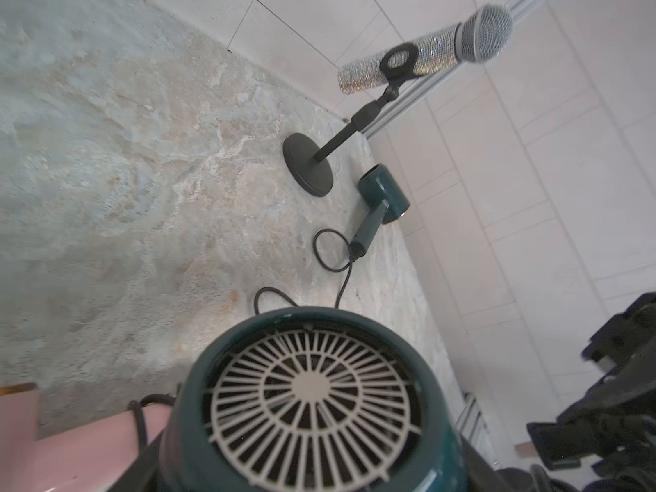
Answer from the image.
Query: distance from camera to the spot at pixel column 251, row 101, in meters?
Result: 0.443 meters
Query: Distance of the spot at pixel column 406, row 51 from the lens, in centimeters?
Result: 37.6 centimeters
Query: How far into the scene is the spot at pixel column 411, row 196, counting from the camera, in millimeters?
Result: 805 millimeters
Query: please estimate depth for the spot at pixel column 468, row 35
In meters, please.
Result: 0.326 meters
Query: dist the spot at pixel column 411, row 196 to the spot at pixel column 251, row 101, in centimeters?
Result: 51.7 centimeters
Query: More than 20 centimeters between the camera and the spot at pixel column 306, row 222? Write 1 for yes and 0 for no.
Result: 1
